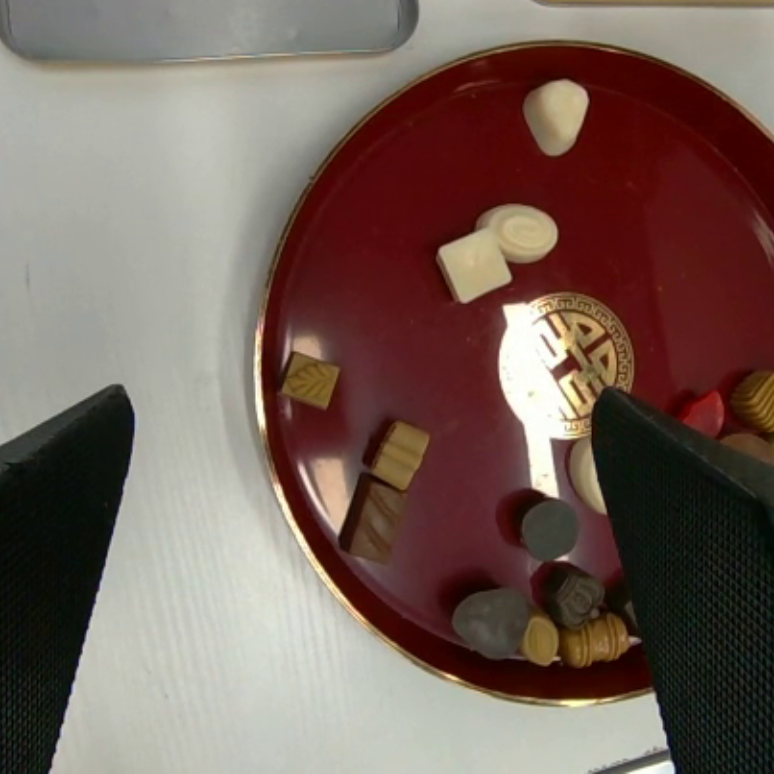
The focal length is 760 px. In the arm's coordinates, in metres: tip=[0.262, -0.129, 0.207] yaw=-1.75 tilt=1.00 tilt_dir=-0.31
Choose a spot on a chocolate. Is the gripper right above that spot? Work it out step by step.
Chocolate: at (369, 532)
Where the gripper would land: (282, 402)
Gap right in the picture ≈ 0.038 m
Gap up in the picture ≈ -0.056 m
Picture right, in the arm's axes = (cos(yaw), sin(yaw)) = (cos(-1.75), sin(-1.75)) = (-0.178, -0.984)
Picture up, in the arm's axes = (-sin(yaw), cos(yaw)) = (0.984, -0.178)
Move = gap right · picture right + gap up · picture up = 0.038 · (-0.178, -0.984) + (-0.056) · (0.984, -0.178) = (-0.062, -0.027) m
Goal = tip + move = (0.262, -0.129) + (-0.062, -0.027) = (0.200, -0.156) m
Length of the move = √((-0.062)² + (-0.027)²) = 0.068 m
Lined up (within 0.02 m)? 0.068 ≥ 0.02, so no
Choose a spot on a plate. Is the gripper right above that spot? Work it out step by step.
Plate: at (698, 273)
Where the gripper would land: (282, 402)
Gap right in the picture ≈ 0.209 m
Gap up in the picture ≈ 0.064 m
Picture right, in the arm's axes = (cos(yaw), sin(yaw)) = (cos(-1.75), sin(-1.75)) = (-0.178, -0.984)
Picture up, in the arm's axes = (-sin(yaw), cos(yaw)) = (0.984, -0.178)
Move = gap right · picture right + gap up · picture up = 0.209 · (-0.178, -0.984) + 0.064 · (0.984, -0.178) = (0.026, -0.217) m
Goal = tip + move = (0.262, -0.129) + (0.026, -0.217) = (0.288, -0.346) m
Length of the move = √(0.026² + (-0.217)²) = 0.219 m
Lined up (within 0.02 m)? 0.219 ≥ 0.02, so no
